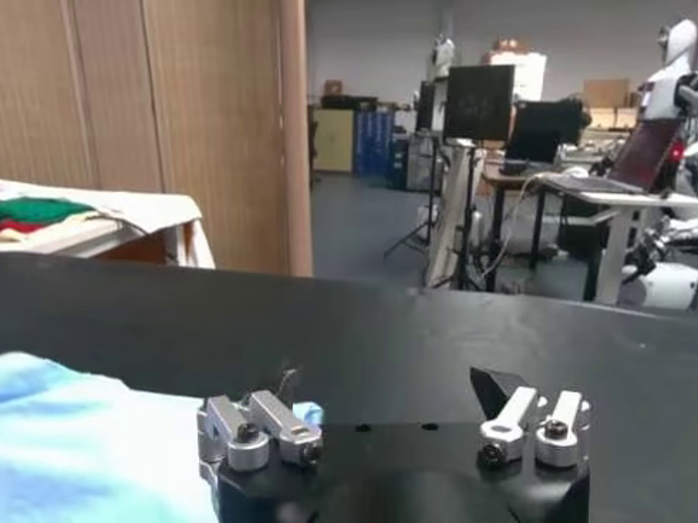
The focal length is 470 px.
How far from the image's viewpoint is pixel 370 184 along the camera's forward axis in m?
6.58

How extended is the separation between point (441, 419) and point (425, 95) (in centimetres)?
294.4

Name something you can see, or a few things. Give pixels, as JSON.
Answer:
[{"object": "shirt", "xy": [36, 442]}]

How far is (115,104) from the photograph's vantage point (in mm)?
1940

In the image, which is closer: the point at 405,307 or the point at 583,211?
the point at 405,307

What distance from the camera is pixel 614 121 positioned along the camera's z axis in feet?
19.97

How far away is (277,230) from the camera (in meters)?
2.12

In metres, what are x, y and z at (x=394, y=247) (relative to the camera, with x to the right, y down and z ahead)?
(0.351, -0.102, 3.595)

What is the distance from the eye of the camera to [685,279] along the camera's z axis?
2440mm

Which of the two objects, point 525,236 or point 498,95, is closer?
point 498,95

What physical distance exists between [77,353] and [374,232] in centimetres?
375.7

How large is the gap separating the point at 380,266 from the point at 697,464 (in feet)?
9.79

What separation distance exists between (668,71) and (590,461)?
275.6cm

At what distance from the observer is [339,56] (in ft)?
22.59

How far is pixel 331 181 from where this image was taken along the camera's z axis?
682.4cm

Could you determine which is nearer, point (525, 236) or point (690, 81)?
point (690, 81)

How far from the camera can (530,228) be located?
3.94 metres

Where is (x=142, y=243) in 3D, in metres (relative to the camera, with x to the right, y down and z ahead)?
(-0.569, -0.048, 1.307)
